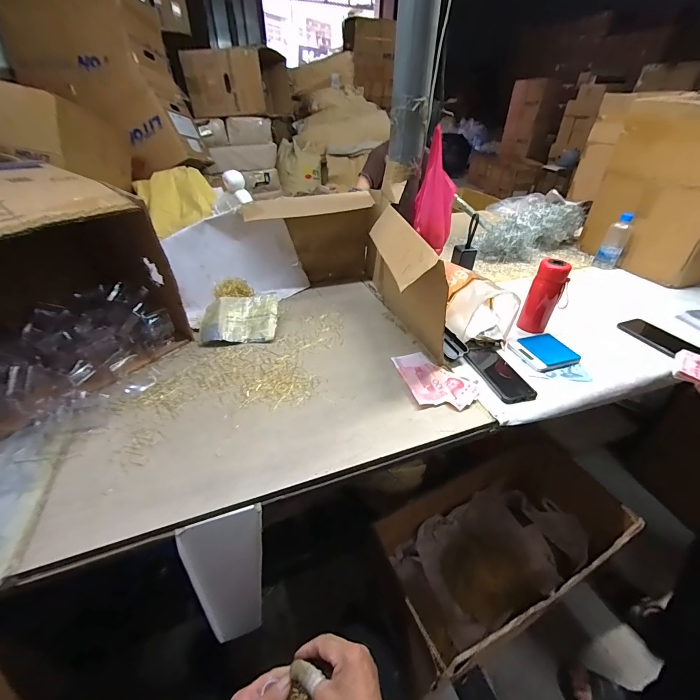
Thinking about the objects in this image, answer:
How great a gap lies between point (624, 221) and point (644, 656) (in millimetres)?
1312

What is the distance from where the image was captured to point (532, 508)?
1.043 m

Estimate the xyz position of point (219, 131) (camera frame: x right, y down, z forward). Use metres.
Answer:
(-0.759, -1.266, 1.900)

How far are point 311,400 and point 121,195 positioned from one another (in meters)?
0.518

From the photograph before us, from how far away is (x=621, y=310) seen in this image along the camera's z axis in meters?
0.955

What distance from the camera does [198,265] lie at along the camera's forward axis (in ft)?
2.879

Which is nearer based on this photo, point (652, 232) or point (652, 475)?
point (652, 232)

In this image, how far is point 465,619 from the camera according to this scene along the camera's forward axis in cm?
90.0

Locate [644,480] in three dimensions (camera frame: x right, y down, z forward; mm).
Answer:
(1192, 529, 1324)

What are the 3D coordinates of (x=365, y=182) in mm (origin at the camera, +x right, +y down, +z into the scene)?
(80, -879, 1722)

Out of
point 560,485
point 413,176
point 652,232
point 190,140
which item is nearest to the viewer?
point 413,176

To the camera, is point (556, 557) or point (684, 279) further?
point (684, 279)

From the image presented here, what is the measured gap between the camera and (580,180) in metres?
1.790

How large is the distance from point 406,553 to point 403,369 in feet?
2.097

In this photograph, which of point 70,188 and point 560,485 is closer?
point 70,188

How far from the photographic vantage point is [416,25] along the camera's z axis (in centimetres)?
68.8

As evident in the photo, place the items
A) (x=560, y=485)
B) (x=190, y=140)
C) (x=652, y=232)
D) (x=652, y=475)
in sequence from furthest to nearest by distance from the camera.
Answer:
(x=190, y=140), (x=652, y=475), (x=652, y=232), (x=560, y=485)

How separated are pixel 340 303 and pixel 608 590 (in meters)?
1.261

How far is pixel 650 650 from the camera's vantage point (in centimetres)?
91.5

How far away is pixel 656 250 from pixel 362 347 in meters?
1.098

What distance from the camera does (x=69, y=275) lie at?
0.675 metres

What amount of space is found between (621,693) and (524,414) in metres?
0.827

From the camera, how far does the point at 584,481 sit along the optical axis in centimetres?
96.5
